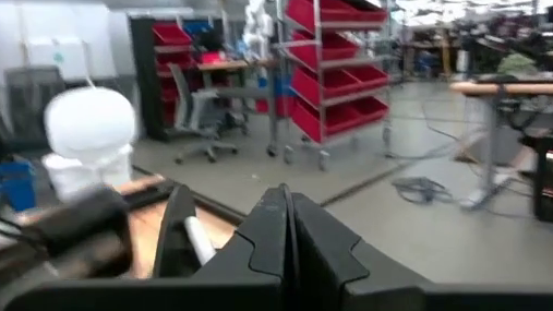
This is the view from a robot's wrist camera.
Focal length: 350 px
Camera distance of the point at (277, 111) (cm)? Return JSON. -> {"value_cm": 357.8}
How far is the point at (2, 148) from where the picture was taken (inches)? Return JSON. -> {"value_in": 105.6}
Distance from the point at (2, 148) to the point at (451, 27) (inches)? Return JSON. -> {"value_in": 211.4}
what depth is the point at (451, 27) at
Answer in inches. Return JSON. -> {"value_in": 192.7}
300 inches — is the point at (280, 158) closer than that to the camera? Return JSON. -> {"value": true}
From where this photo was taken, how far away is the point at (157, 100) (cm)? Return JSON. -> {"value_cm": 438.9}
